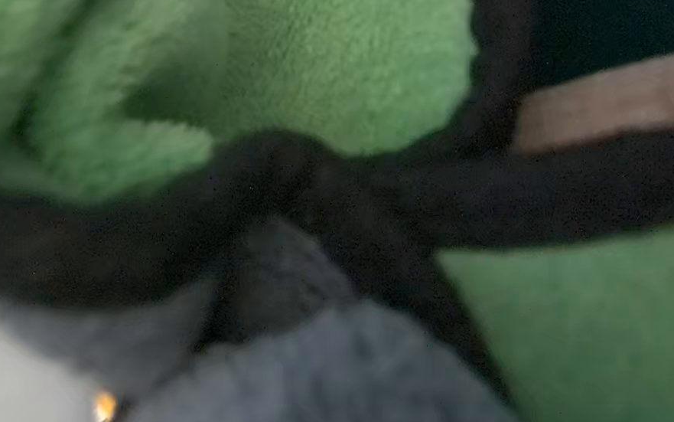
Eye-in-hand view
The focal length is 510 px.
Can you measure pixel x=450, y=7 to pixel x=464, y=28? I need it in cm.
0.4 centimeters
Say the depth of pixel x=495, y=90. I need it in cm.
8.5 centimeters
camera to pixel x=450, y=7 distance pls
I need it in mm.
85 millimeters
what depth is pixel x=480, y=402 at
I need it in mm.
74 millimeters
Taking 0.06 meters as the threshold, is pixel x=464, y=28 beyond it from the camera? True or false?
true
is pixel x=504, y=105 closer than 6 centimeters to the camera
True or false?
false
